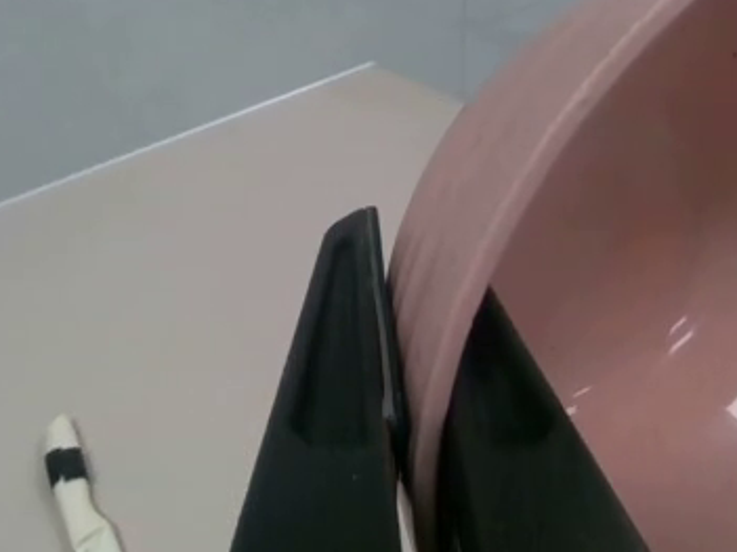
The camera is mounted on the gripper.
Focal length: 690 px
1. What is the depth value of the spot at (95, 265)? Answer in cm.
Roughly 60.9 centimeters.
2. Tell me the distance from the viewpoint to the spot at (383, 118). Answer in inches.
I'd estimate 32.8 inches.
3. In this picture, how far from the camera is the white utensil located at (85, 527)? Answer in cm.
Maybe 39.1 centimeters.
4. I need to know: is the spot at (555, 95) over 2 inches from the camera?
yes
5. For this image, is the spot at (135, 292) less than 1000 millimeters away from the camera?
yes
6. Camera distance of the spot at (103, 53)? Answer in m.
The spot at (103, 53) sits about 0.688 meters away.
